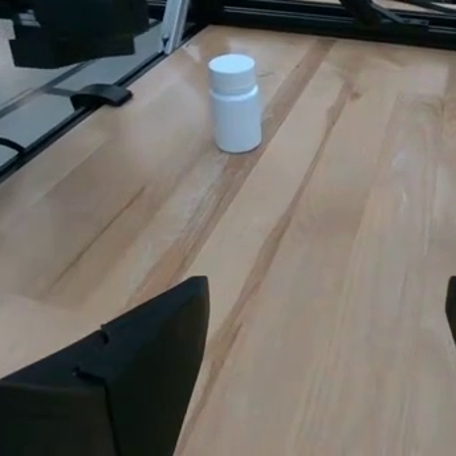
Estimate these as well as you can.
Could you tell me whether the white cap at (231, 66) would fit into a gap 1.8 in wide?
yes

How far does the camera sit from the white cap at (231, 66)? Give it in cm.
32.3 cm

